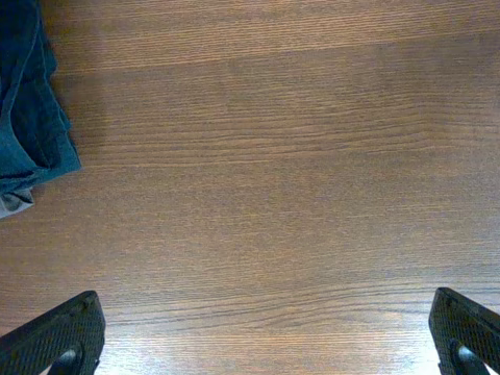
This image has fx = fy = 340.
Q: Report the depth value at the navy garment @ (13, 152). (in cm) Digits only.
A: 29.4
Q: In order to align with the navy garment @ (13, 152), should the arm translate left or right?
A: left
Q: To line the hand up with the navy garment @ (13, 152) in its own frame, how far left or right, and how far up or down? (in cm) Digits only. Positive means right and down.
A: -22.5, 2.9
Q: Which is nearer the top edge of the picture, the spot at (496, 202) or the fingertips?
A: the spot at (496, 202)
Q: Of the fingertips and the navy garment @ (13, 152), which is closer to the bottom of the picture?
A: the fingertips
